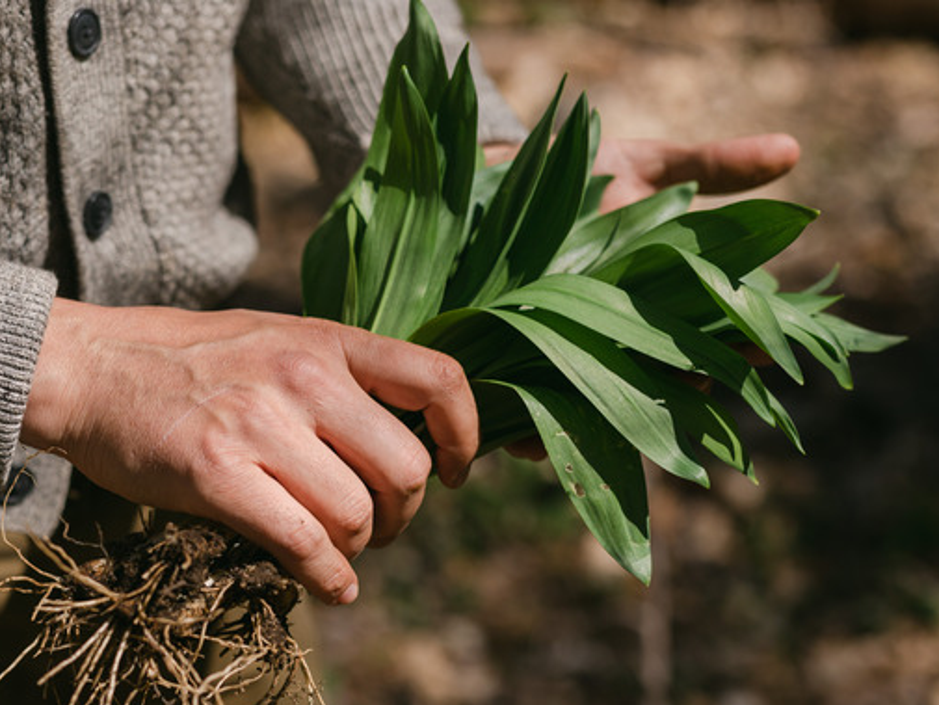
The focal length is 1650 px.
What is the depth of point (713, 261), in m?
0.57
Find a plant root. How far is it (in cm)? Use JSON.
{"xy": [164, 638], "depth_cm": 54.0}
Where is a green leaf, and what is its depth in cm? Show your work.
Position in the image: (651, 335)
Endpoints: (532, 283), (796, 432)
Size in pixels = √((796 − 532)² + (432 − 283)²) = 303 px
Physical size ≈ 10.1 cm
Distance = focal length × physical size / size in pixels = 1650 × 10.1 / 303 = 55.0 cm
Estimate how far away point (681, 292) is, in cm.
57.4
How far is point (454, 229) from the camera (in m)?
0.61
